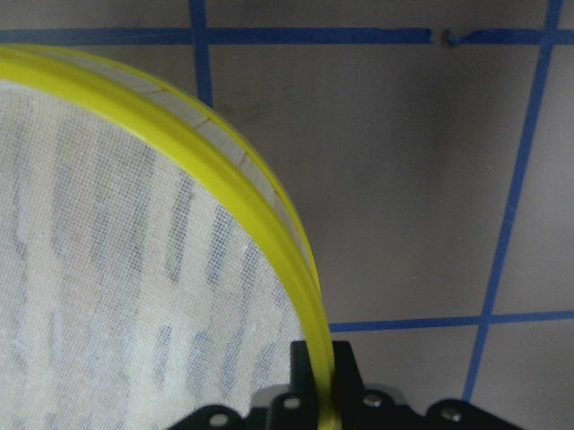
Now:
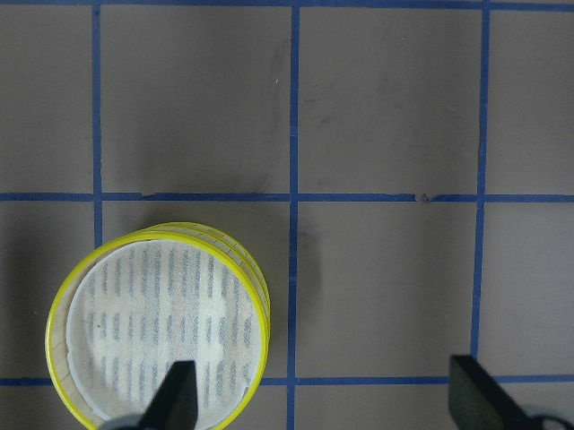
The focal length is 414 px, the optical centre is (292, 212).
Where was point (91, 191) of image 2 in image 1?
out of view
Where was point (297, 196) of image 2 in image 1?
[206, 34]
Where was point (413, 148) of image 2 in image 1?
out of view
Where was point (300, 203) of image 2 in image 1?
[212, 47]
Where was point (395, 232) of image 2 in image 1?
[389, 103]
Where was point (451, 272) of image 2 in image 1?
[476, 170]
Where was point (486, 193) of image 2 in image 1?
[560, 27]
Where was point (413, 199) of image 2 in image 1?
[428, 39]
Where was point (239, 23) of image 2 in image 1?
out of view
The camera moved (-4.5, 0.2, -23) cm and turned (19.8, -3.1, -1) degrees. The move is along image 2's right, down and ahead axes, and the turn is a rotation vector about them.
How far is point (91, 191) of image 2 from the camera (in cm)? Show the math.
Same point in image 1: out of view, so can't triangulate
Estimated depth ~ 51.8 cm
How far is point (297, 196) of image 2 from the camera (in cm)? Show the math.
Same point in image 1: (206, 34)
Lens distortion: small
With the camera's turn undone = (206, 34) rotated by (-19.8, 3.1, 1) degrees = (237, 187)
Shift in x = 237 - 297 = -60 px
Pixels from centre = 237 - 292 = -55 px
Depth = (focal length * move right - pixels from centre * move ahead) / shift = (414 * (-4.5) - (-55) * (-23)) / (-60) = (-1863 - 1265) / (-60) = -3128 / (-60) = 52.1 cm
